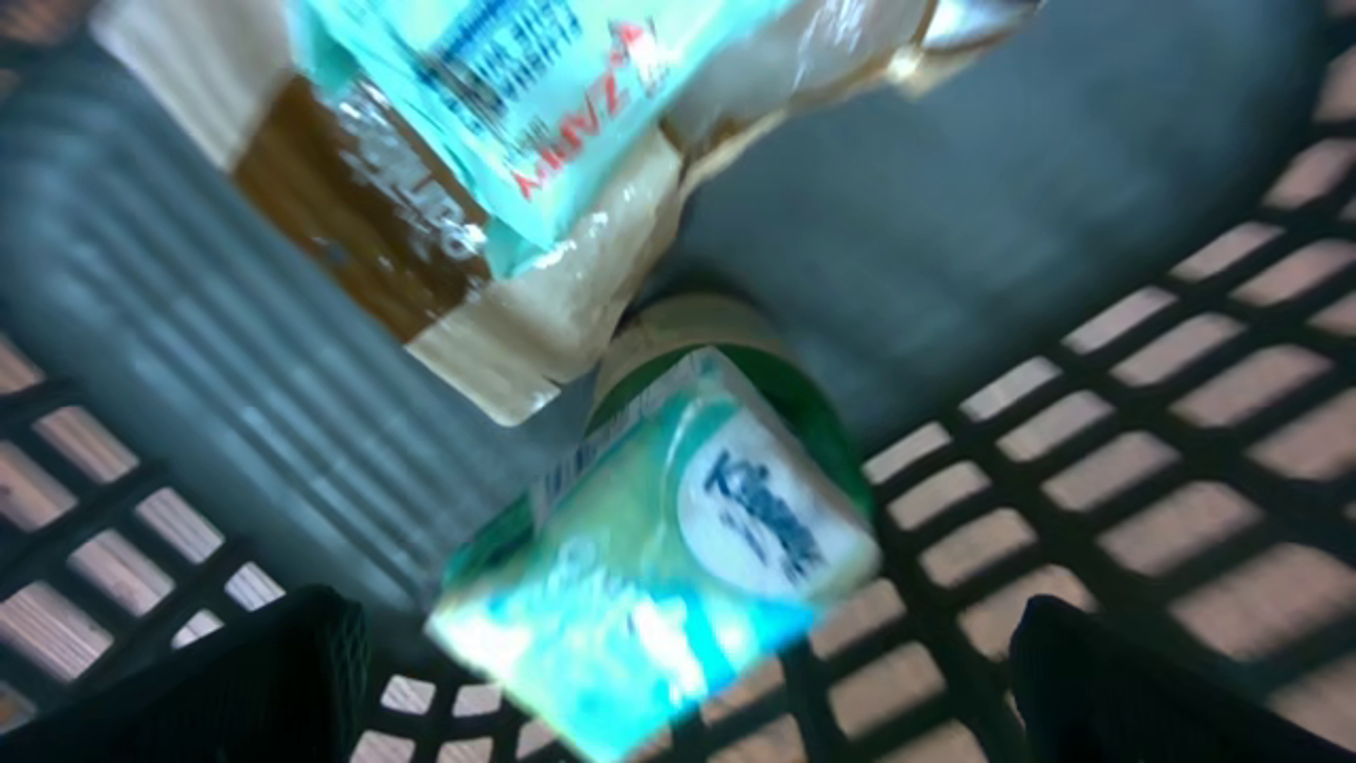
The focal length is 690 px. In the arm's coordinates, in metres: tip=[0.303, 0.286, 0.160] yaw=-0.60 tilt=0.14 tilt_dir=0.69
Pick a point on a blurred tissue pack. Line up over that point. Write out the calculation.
Blurred tissue pack: at (679, 539)
Where the gripper would land: (670, 533)
Gap right in the image ~ 0.001 m
Gap up in the image ~ -0.002 m
Image right, in the arm's axes = (cos(yaw), sin(yaw)) = (cos(-0.60), sin(-0.60)) = (0.825, -0.565)
Image up, in the arm's axes = (-sin(yaw), cos(yaw)) = (0.565, 0.825)
Move = gap right * image right + gap up * image up = 0.001 * (0.825, -0.565) + (-0.002) * (0.565, 0.825) = (0.000, -0.002) m
New position = tip + move = (0.303, 0.286) + (0.000, -0.002) = (0.303, 0.284) m
Length of the move = sqrt(0.000**2 + (-0.002)**2) = 0.002 m
Already lined up (within 0.02 m)? 0.002 < 0.02, so yes
